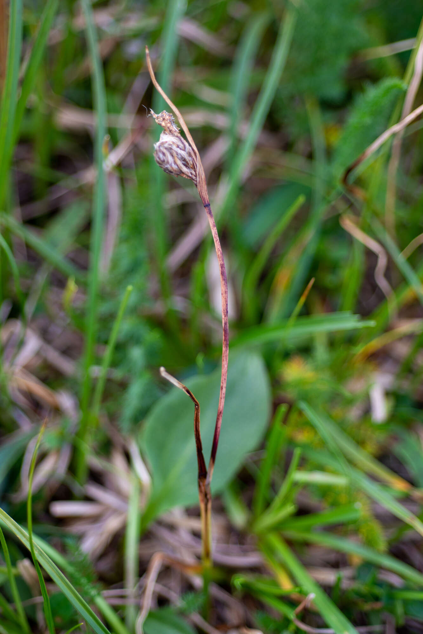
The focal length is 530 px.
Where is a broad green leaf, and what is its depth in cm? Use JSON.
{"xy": [179, 430], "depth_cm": 14.2}
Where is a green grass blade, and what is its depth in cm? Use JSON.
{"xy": [260, 107], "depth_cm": 15.4}
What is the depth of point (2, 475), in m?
0.15
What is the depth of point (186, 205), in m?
0.21
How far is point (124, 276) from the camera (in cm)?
15.8
